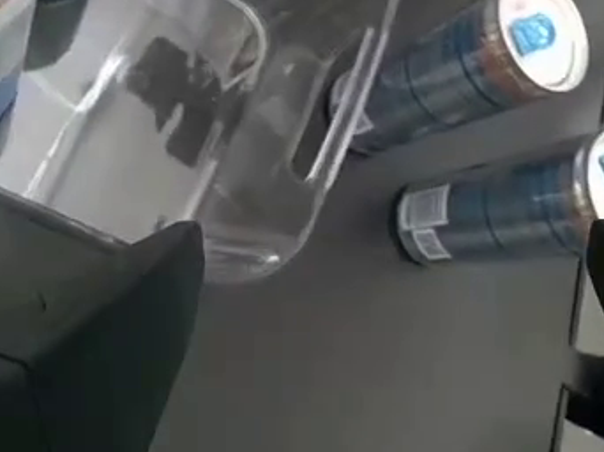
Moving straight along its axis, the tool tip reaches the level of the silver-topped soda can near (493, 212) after 147 mm.
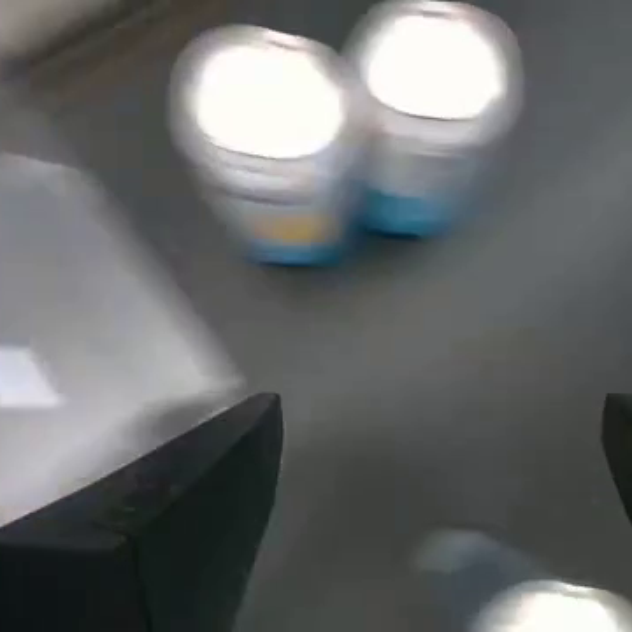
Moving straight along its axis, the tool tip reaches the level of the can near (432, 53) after 155 mm.
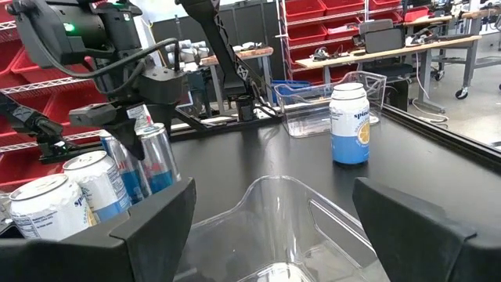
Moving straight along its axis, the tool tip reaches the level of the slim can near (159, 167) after 261 mm.
